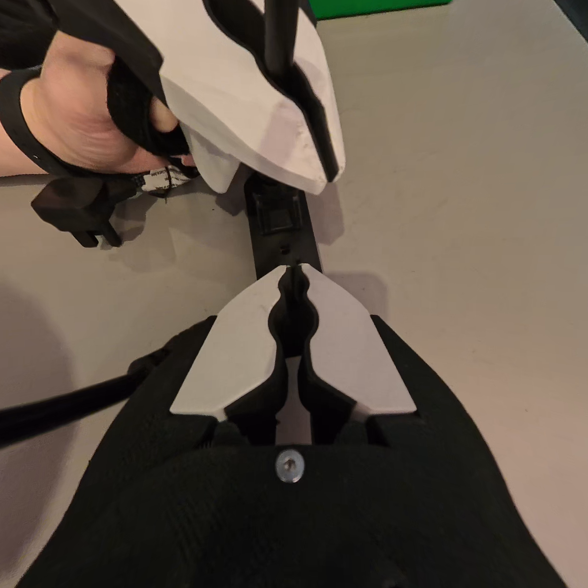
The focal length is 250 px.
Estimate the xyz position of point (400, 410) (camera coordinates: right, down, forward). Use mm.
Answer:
(28, 31, 65)

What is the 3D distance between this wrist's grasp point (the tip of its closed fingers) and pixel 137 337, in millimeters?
113

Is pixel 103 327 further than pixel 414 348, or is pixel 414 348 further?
pixel 103 327

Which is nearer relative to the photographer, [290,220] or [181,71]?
[181,71]

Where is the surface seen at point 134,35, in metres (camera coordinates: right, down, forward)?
(-0.043, -0.069, 0.066)

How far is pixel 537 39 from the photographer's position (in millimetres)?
198

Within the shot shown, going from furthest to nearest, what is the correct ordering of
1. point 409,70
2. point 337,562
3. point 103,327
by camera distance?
point 409,70 > point 103,327 > point 337,562

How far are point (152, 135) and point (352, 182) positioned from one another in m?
0.13

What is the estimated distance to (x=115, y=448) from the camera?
0.187ft

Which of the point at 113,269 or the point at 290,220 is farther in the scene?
the point at 113,269

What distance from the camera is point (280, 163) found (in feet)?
0.26

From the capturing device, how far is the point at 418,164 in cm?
18.1

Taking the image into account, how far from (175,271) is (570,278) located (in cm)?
25.6

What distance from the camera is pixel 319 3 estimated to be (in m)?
0.21

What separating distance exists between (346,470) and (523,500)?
0.15 metres

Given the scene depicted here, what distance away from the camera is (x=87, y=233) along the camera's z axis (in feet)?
0.56

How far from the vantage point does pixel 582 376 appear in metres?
0.14

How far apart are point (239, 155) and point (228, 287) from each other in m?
0.10

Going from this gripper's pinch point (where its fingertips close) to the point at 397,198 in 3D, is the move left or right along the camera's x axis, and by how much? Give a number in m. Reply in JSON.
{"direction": "right", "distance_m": 0.075}

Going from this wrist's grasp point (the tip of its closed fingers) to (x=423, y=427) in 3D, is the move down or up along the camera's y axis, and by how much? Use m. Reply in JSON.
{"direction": "down", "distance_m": 0.039}

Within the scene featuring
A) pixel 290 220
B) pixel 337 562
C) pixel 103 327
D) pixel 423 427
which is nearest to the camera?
pixel 337 562

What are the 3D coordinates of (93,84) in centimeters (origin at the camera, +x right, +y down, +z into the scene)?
(-8.5, -8.9, 10.5)

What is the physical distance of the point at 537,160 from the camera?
0.569ft

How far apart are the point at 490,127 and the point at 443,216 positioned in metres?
0.08

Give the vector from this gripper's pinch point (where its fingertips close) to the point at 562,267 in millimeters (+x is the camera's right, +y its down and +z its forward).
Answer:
(169, -10, 9)

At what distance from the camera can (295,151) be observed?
78 mm

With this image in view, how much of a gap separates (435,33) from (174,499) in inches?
13.30
